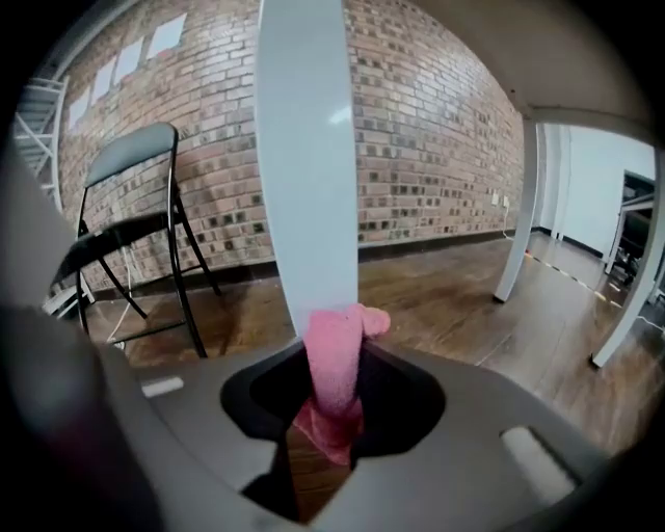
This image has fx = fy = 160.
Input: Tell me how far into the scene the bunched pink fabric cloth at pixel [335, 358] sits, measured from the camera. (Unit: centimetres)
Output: About 8.4 cm from the camera.
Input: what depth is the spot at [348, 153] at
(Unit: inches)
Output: I'd estimate 3.2 in.
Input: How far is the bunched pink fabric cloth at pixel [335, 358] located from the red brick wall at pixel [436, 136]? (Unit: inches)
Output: About 44.7 in apart.
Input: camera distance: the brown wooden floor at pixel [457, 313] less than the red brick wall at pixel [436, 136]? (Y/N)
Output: Y
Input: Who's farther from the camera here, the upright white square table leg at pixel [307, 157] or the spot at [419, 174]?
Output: The more distant is the spot at [419, 174].
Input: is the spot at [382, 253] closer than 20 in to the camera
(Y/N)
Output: N
